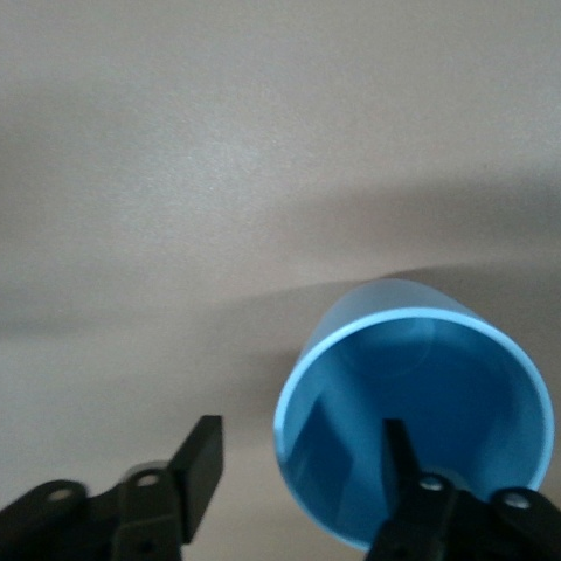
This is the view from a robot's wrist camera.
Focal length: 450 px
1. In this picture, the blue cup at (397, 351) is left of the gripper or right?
right
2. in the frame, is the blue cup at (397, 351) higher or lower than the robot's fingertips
higher
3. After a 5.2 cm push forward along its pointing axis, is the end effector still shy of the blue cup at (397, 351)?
yes
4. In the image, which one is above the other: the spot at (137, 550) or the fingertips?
the fingertips
